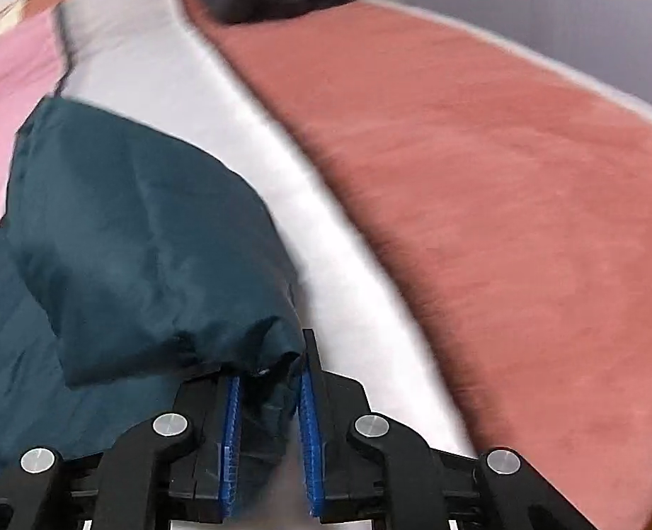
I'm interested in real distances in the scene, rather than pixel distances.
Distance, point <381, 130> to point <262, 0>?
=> Somewhere around 0.539 m.
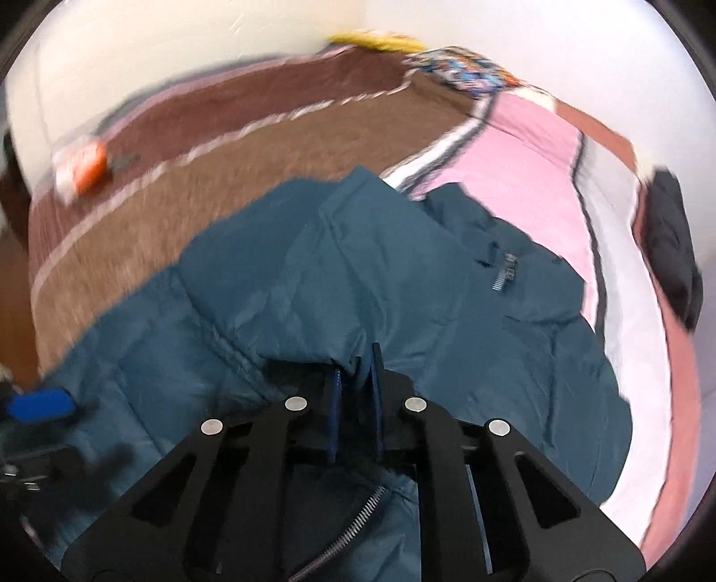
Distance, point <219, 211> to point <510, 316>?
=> Somewhere around 0.347 m.
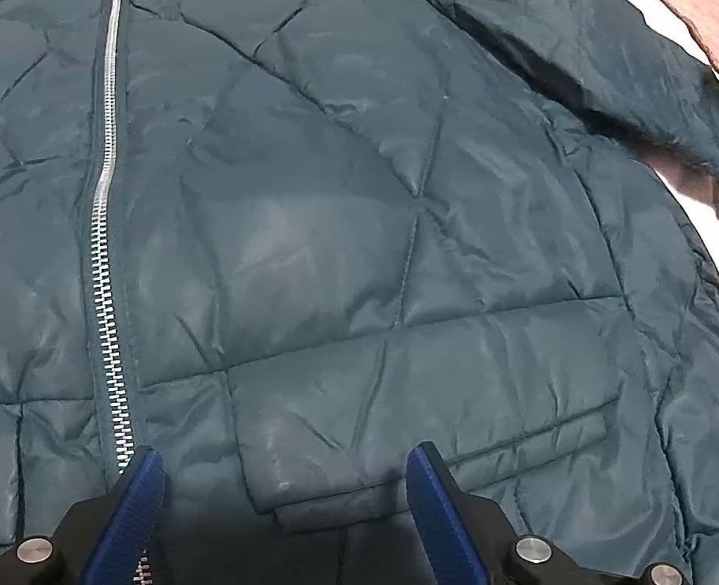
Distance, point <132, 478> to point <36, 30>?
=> Somewhere around 0.269 m.
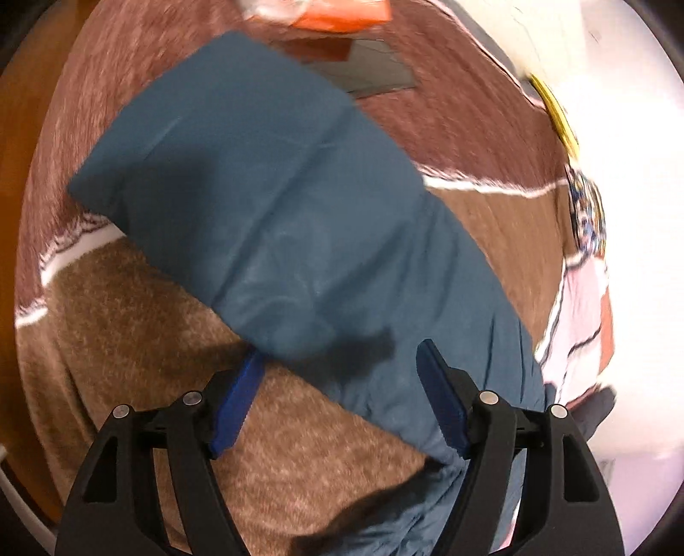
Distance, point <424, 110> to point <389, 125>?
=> Somewhere around 0.070 m.
